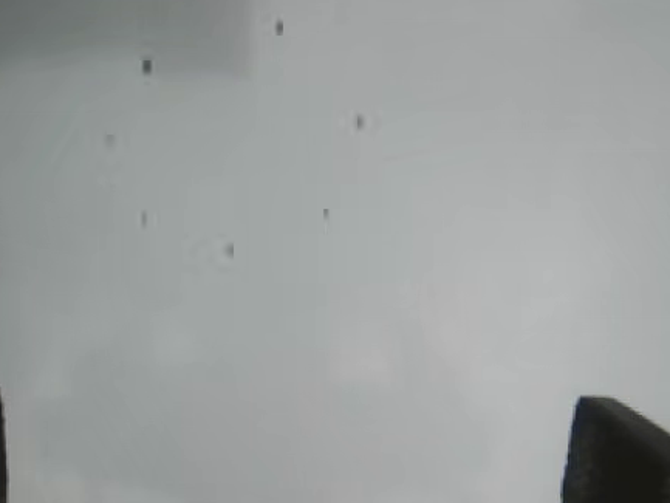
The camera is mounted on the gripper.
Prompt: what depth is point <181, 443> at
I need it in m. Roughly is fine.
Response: 0.32 m.

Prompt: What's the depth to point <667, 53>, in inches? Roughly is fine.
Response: Depth: 11 in.

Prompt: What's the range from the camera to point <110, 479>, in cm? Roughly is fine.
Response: The depth is 32 cm.

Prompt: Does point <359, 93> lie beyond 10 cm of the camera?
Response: yes

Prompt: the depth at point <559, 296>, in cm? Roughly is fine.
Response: Somewhere near 31 cm.

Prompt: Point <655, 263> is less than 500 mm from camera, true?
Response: yes

